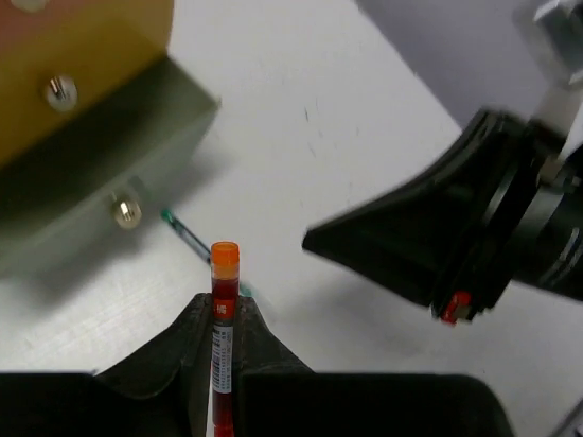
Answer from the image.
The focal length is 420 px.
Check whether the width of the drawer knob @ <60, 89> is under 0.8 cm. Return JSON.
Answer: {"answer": false}
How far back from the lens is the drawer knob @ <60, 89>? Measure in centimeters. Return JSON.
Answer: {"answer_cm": 25.1}
